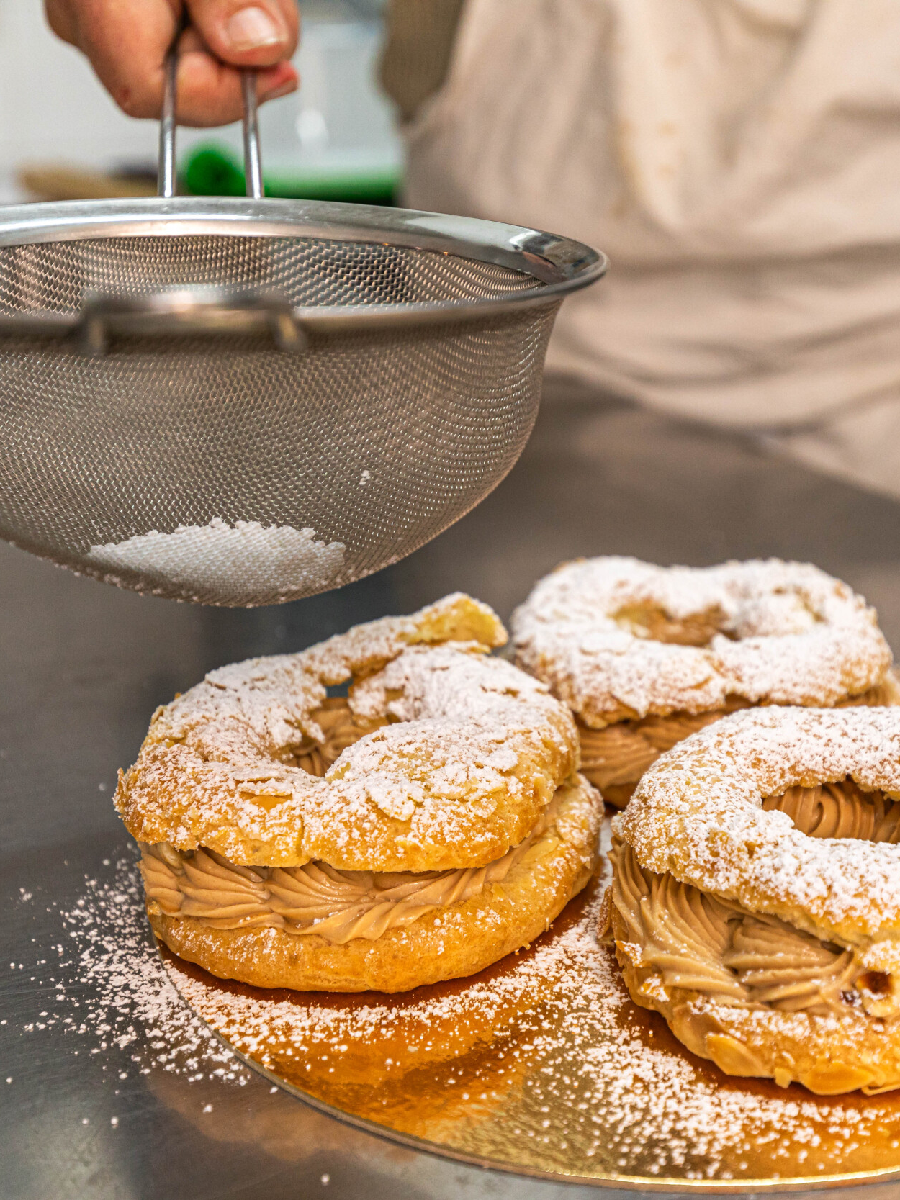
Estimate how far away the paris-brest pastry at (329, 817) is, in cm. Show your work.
Endpoints: (142, 879), (576, 741)
Actual span ≈ 9.4 cm
Span in pixels = sqrt((576 - 142)^2 + (879 - 741)^2) = 455 px
Focal length ≈ 2230 px
Distance = focal length * actual span / span in pixels = 2230 * 9.4 / 455 = 46.1 cm
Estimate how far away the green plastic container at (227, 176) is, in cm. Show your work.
Endpoints: (180, 169), (400, 180)
Actual span ≈ 13.3 cm
Span in pixels = sqrt((400 - 180)^2 + (180 - 169)^2) = 220 px
Distance = focal length * actual span / span in pixels = 2230 * 13.3 / 220 = 134.8 cm
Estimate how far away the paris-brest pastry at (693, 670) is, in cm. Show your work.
Endpoints: (580, 764), (878, 627)
Actual span ≈ 7.8 cm
Span in pixels = sqrt((878 - 580)^2 + (764 - 627)^2) = 328 px
Distance = focal length * actual span / span in pixels = 2230 * 7.8 / 328 = 53.0 cm
